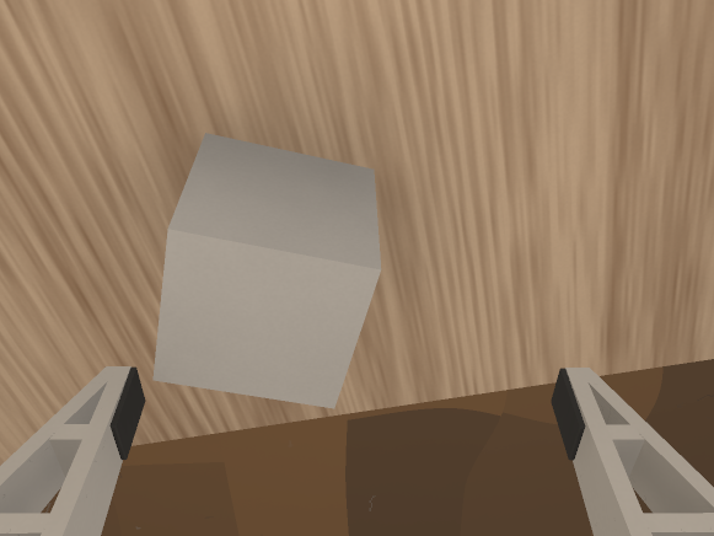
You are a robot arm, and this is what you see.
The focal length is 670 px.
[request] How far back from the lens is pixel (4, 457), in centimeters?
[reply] The camera is 21.5 centimeters from pixel (4, 457).
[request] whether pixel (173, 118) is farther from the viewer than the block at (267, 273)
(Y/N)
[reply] Y
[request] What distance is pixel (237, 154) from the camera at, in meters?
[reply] Roughly 0.144 meters from the viewpoint.
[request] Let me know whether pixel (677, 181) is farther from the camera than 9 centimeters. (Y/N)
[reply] Y
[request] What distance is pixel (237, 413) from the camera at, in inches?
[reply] About 8.0 inches.
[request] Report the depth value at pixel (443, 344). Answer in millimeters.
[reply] Looks like 188 millimeters.
